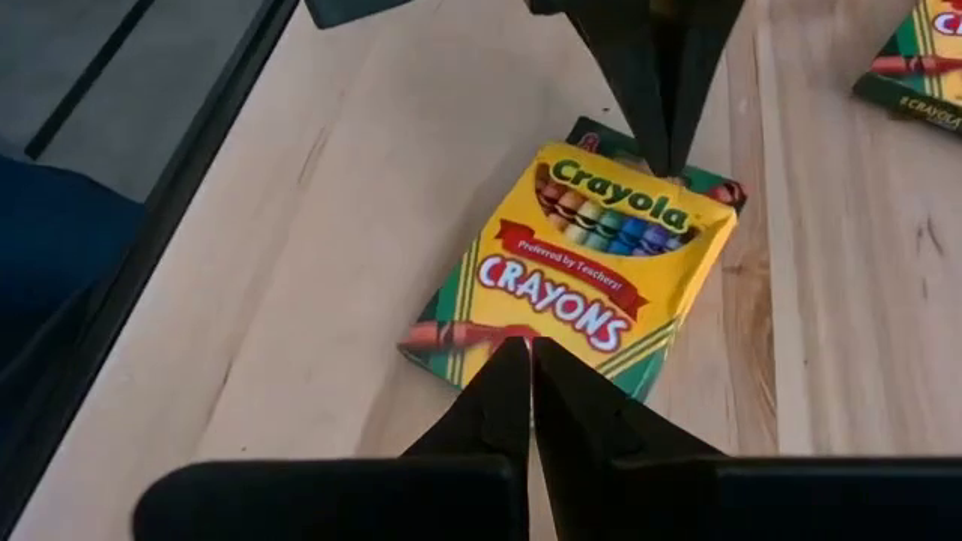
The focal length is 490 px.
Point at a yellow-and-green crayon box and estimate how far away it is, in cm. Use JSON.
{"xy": [586, 262], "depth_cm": 15.3}
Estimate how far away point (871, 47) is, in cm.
19.9
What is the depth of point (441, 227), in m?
0.184
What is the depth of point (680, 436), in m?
0.063
